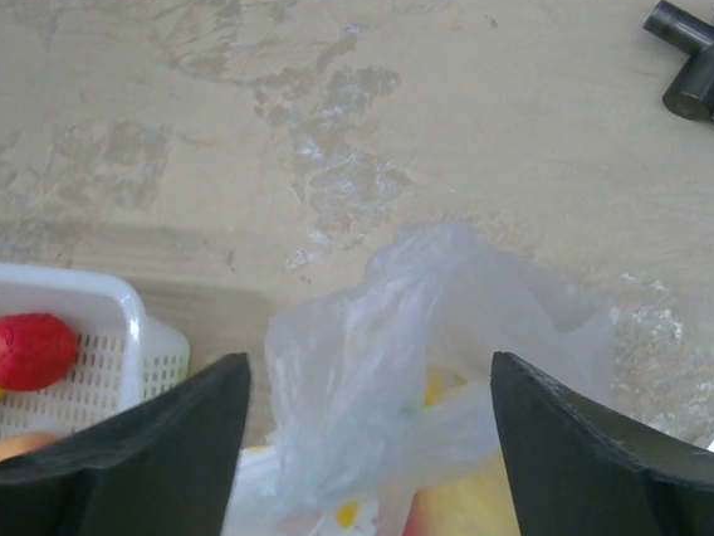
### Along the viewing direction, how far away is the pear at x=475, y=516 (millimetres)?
About 351 millimetres.

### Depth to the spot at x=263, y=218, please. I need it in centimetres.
About 44.3 centimetres.

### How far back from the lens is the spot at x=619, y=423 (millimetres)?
About 91 millimetres.

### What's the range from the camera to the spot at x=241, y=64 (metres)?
About 0.473 metres.

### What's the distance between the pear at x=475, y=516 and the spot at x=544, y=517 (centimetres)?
About 27.7 centimetres.

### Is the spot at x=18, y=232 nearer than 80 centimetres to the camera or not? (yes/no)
Yes.

